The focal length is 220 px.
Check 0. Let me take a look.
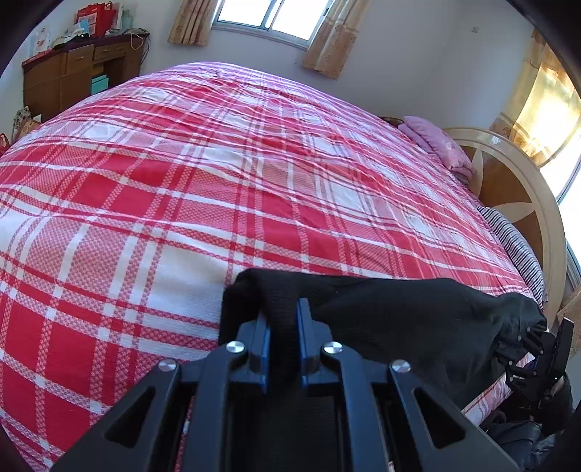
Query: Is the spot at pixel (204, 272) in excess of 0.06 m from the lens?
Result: yep
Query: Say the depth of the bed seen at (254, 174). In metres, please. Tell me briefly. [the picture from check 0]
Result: The bed seen at (254, 174) sits 0.227 m from the camera.
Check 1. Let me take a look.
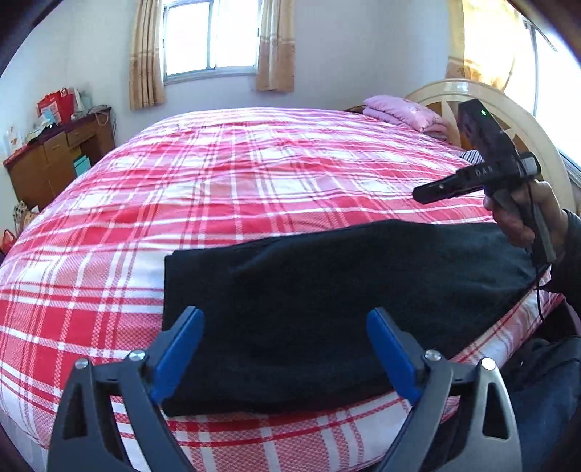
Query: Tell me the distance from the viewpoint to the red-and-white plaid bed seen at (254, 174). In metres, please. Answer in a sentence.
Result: In camera coordinates, the red-and-white plaid bed seen at (254, 174) has a depth of 0.349 m.
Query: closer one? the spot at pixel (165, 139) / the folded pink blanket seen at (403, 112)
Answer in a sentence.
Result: Comparing how far the spot at pixel (165, 139) and the folded pink blanket seen at (403, 112) are from the camera, the nearer is the spot at pixel (165, 139).
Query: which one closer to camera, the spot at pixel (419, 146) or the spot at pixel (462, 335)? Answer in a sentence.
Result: Of the spot at pixel (419, 146) and the spot at pixel (462, 335), the shallower in depth is the spot at pixel (462, 335).
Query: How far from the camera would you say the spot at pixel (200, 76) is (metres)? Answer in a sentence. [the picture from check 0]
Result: Seen from the camera, the spot at pixel (200, 76) lies at a depth of 0.457 m.
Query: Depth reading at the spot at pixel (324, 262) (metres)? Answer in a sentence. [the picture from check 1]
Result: From the lens, the spot at pixel (324, 262) is about 0.183 m away.
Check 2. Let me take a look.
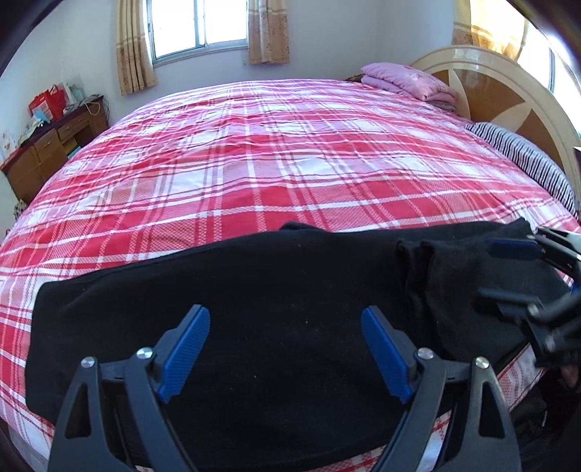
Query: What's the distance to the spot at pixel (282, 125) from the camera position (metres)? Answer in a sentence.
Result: The range from the camera to the spot at pixel (282, 125) is 0.382 m.
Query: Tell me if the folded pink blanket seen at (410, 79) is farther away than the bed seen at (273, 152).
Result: yep
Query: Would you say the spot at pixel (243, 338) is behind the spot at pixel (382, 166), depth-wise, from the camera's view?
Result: nope
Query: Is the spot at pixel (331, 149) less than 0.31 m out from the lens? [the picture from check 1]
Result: nope
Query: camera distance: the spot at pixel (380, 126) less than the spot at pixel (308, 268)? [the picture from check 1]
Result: nope
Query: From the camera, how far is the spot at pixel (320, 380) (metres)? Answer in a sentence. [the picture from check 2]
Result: The spot at pixel (320, 380) is at a depth of 0.109 m.
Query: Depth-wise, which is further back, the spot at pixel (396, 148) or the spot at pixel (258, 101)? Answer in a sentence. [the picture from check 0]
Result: Seen from the camera, of the spot at pixel (396, 148) and the spot at pixel (258, 101) the further one is the spot at pixel (396, 148).
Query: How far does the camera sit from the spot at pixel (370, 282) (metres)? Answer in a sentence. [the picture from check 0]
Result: The spot at pixel (370, 282) has a depth from the camera of 0.156 m.
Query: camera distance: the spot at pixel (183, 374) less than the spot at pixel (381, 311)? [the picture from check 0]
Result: yep
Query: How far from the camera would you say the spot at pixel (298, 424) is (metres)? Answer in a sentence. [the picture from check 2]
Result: The spot at pixel (298, 424) lies at roughly 0.093 m from the camera.
